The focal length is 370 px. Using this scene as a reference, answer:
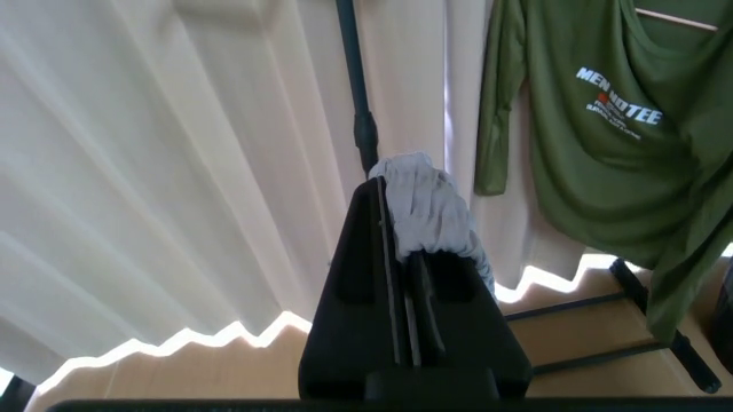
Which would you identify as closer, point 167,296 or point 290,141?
point 290,141

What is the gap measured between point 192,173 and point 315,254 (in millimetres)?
384

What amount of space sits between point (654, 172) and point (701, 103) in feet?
0.456

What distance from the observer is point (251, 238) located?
99.9 cm

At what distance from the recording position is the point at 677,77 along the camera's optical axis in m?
0.511

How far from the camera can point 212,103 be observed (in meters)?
0.652

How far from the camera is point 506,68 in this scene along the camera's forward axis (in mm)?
674

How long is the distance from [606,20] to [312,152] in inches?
21.45

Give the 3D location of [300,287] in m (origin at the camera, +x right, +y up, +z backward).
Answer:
(-0.176, -0.237, -1.092)

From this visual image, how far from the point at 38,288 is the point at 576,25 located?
1368 mm

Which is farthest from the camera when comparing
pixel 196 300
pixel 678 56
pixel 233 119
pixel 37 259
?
pixel 196 300

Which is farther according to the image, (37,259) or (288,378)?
(288,378)

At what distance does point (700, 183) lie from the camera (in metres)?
0.553

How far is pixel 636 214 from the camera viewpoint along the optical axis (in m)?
0.671

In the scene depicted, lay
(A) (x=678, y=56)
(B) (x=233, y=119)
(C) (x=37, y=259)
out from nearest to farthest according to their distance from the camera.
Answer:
1. (A) (x=678, y=56)
2. (B) (x=233, y=119)
3. (C) (x=37, y=259)

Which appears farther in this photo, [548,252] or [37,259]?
[548,252]

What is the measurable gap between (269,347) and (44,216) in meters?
0.757

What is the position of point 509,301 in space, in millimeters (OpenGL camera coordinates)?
(483, -312, -1223)

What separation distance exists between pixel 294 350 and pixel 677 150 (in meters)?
1.137

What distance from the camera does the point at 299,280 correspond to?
1.058 metres

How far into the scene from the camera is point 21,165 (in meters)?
0.720

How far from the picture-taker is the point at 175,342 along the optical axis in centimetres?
130.7

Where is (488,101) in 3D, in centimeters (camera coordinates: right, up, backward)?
(24.8, 20.5, -73.0)
